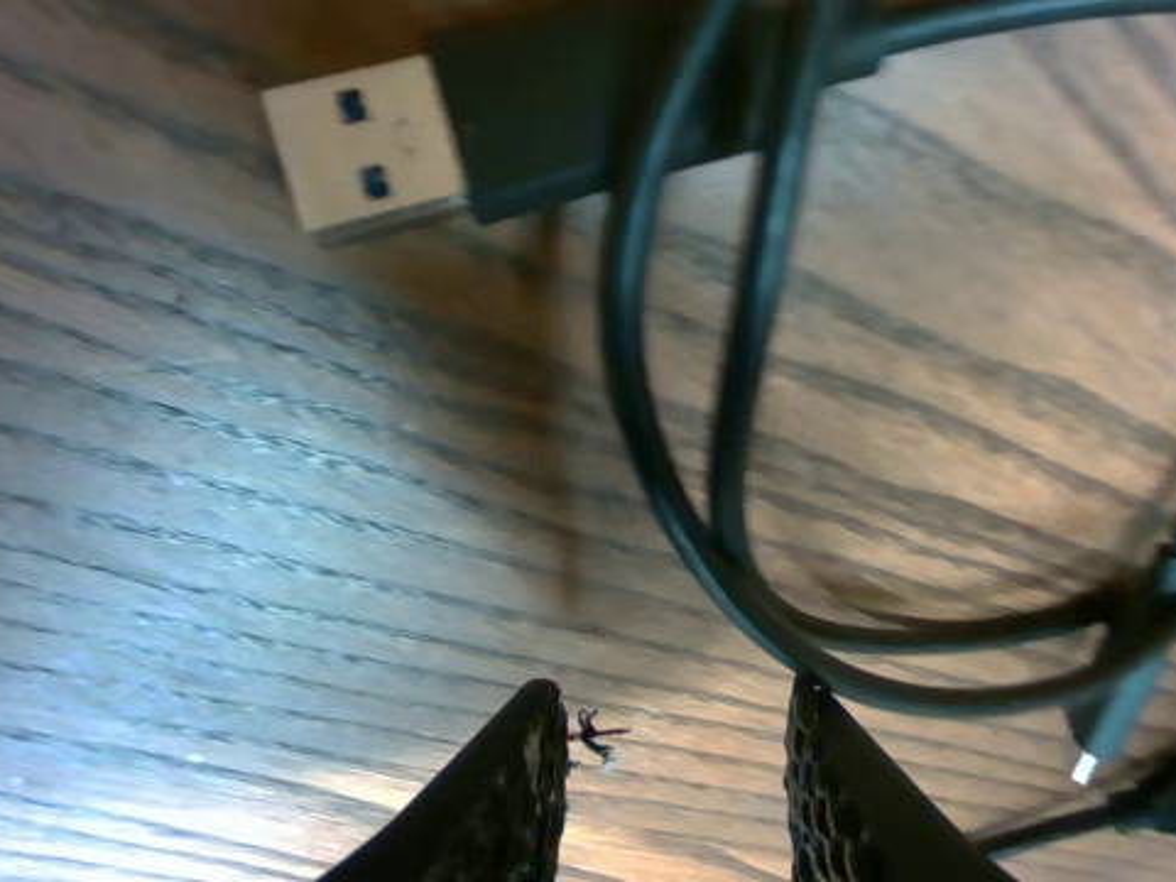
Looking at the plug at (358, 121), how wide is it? 1.5 centimeters
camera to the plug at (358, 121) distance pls 6.8 centimeters
